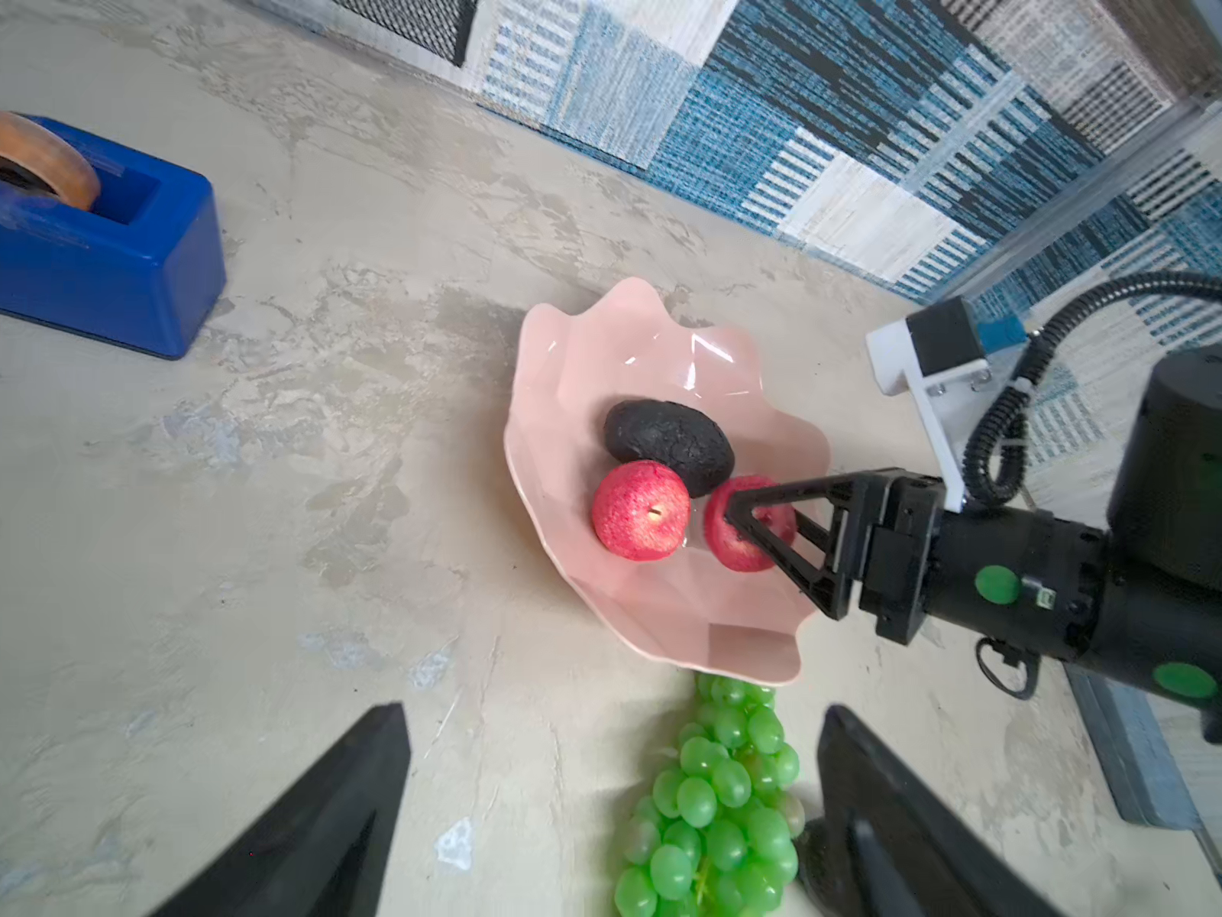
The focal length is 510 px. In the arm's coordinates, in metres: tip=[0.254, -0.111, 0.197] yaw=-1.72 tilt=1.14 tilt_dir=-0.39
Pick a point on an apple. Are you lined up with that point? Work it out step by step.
Apple: pixel (640, 504)
Spot straight below the gripper: (412, 795)
Offset right in the picture ≈ 0.085 m
Offset up in the picture ≈ 0.127 m
Picture right, in the arm's axes = (cos(yaw), sin(yaw)) = (cos(-1.72), sin(-1.72)) = (-0.149, -0.989)
Picture up, in the arm's axes = (-sin(yaw), cos(yaw)) = (0.989, -0.149)
Move = offset right * picture right + offset up * picture up = 0.085 * (-0.149, -0.989) + 0.127 * (0.989, -0.149) = (0.113, -0.103) m
Goal = tip + move = (0.254, -0.111) + (0.113, -0.103) = (0.367, -0.214) m
Distance to move = sqrt(0.113^2 + (-0.103)^2) = 0.153 m
Lined up (within 0.02 m)? 0.153 >= 0.02, so no
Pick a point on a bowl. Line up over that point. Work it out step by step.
Bowl: pixel (701, 616)
Spot straight below the gripper: (412, 795)
Offset right in the picture ≈ 0.145 m
Offset up in the picture ≈ 0.086 m
Picture right, in the arm's axes = (cos(yaw), sin(yaw)) = (cos(-1.72), sin(-1.72)) = (-0.149, -0.989)
Picture up, in the arm's axes = (-sin(yaw), cos(yaw)) = (0.989, -0.149)
Move = offset right * picture right + offset up * picture up = 0.145 * (-0.149, -0.989) + 0.086 * (0.989, -0.149) = (0.063, -0.156) m
Goal = tip + move = (0.254, -0.111) + (0.063, -0.156) = (0.317, -0.267) m
Distance to move = sqrt(0.063^2 + (-0.156)^2) = 0.168 m
Lined up to begin with (within 0.02 m)? 0.168 >= 0.02, so no
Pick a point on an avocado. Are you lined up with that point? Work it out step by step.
Avocado: pixel (661, 431)
Spot straight below the gripper: (412, 795)
Offset right in the picture ≈ 0.101 m
Offset up in the picture ≈ 0.179 m
Picture right, in the arm's axes = (cos(yaw), sin(yaw)) = (cos(-1.72), sin(-1.72)) = (-0.149, -0.989)
Picture up, in the arm's axes = (-sin(yaw), cos(yaw)) = (0.989, -0.149)
Move = offset right * picture right + offset up * picture up = 0.101 * (-0.149, -0.989) + 0.179 * (0.989, -0.149) = (0.162, -0.127) m
Goal = tip + move = (0.254, -0.111) + (0.162, -0.127) = (0.416, -0.238) m
Distance to move = sqrt(0.162^2 + (-0.127)^2) = 0.206 m
Lined up (within 0.02 m)? 0.206 >= 0.02, so no
